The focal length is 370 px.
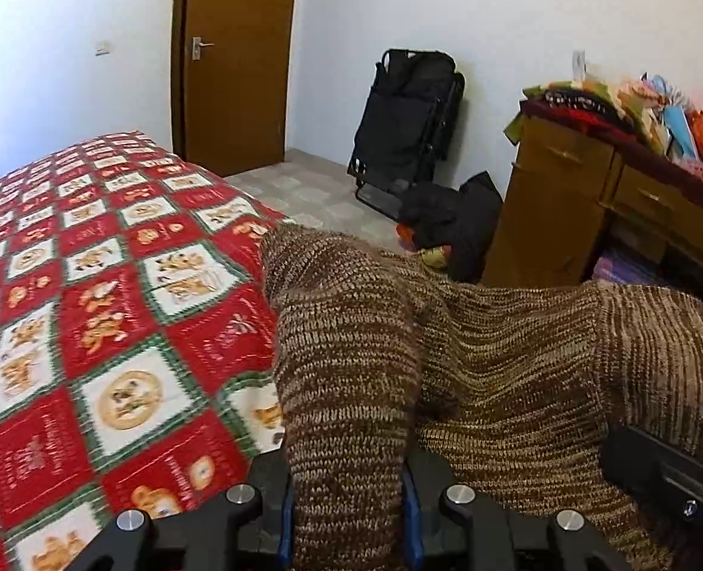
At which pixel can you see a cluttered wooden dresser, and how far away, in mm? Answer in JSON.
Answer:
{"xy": [642, 214], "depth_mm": 777}

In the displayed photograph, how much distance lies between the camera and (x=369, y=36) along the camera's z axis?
1.87 m

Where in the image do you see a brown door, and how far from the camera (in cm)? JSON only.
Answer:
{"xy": [238, 40], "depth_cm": 197.2}

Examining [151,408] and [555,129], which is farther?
[555,129]

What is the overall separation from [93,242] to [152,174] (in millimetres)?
280

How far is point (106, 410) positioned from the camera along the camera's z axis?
0.694 ft

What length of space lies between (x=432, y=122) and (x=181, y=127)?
61.37 inches

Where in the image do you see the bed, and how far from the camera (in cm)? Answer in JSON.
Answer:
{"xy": [42, 347], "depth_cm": 25.2}

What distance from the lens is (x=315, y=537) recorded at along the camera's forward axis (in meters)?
0.07

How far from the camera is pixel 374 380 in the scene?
0.282 feet

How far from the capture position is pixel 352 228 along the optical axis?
188.7cm

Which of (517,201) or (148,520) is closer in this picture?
(148,520)

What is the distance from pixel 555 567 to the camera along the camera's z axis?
4.8 centimetres

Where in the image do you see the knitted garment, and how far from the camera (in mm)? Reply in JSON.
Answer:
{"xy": [511, 370], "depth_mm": 119}

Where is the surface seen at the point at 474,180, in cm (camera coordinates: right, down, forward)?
(59.5, -51.9, 168.2)

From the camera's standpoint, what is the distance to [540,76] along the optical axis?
4.098 ft

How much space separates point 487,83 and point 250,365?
1742 mm

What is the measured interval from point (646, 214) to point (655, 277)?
0.26m

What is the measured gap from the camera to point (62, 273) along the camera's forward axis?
34.9 cm

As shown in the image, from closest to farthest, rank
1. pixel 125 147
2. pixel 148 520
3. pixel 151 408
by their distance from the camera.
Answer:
pixel 148 520 < pixel 151 408 < pixel 125 147

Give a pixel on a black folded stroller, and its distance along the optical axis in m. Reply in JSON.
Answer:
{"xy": [405, 118], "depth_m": 1.739}

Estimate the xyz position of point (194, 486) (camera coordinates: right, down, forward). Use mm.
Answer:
(-88, 109, 169)
